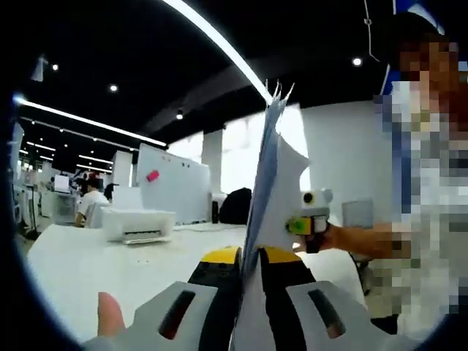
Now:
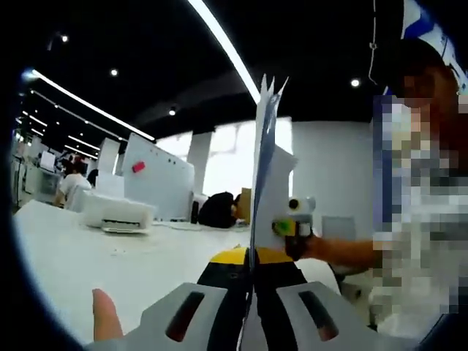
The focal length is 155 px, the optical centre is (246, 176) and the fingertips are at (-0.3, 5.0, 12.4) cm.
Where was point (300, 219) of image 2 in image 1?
[315, 212]
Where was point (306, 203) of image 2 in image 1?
[321, 196]
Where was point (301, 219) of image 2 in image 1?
[317, 213]
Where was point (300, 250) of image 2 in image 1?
[318, 244]
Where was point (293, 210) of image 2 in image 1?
[308, 204]
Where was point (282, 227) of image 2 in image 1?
[296, 226]
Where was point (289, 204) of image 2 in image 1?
[304, 198]
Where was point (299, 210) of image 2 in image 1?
[314, 204]
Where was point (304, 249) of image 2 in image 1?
[323, 242]
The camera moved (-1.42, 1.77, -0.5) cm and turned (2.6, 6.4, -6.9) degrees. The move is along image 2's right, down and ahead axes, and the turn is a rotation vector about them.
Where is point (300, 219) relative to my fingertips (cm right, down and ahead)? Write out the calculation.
Same point in image 1: (315, 212)
Lens distortion: small
Without the rotation = (315, 212) rotated by (-2.6, -6.4, 6.9) degrees = (291, 225)
Shift in x = 291 − 300 = -9 px, too small to triangulate
Estimated depth ≈ 30.7 cm
Right of the camera ≈ 11.4 cm
Down from the camera ≈ 9.1 cm
From the fingertips = (right, down, depth) − fingertips = (11.4, 9.1, 30.7) − (-0.3, 5.0, 12.4) = (11.7, 4.1, 18.3) cm
Would the fingertips close on that exact spot? no
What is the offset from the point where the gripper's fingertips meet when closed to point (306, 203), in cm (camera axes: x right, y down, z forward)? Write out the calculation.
Same point in image 1: (321, 196)
Lens distortion: small
Without the rotation = (321, 196) rotated by (-2.6, -6.4, 6.9) degrees = (298, 210)
Shift in x = 298 − 306 = -8 px, too small to triangulate
Estimated depth ≈ 31.6 cm
Right of the camera ≈ 13.1 cm
Down from the camera ≈ 6.0 cm
From the fingertips = (right, down, depth) − fingertips = (13.1, 6.0, 31.6) − (-0.3, 5.0, 12.4) = (13.4, 1.0, 19.2) cm
Would the fingertips close on that exact spot? no
